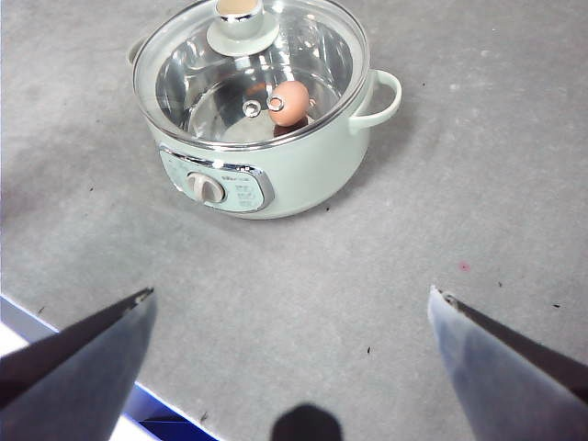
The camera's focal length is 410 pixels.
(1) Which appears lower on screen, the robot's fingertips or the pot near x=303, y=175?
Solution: the robot's fingertips
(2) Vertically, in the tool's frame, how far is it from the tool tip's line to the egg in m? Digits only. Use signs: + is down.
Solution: -0.029
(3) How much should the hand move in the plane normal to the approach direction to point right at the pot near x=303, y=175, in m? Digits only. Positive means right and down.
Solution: (+0.003, +0.033)
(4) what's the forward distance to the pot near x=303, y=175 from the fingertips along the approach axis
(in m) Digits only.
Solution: 0.275
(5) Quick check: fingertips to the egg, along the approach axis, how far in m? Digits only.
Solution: 0.326
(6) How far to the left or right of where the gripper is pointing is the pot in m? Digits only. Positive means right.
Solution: +0.003
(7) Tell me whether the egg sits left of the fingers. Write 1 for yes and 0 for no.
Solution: 1
